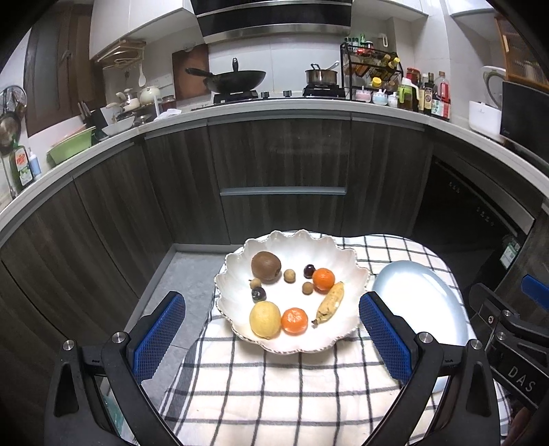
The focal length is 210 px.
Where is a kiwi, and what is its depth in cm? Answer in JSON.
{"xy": [266, 263], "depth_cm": 42.5}
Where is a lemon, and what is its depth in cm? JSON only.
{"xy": [266, 313], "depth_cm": 32.3}
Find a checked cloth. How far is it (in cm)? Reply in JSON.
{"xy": [231, 392], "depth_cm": 26.2}
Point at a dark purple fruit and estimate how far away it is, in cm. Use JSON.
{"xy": [309, 268], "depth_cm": 44.0}
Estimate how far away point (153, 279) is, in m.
1.01
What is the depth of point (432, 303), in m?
0.35
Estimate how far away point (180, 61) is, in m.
0.99
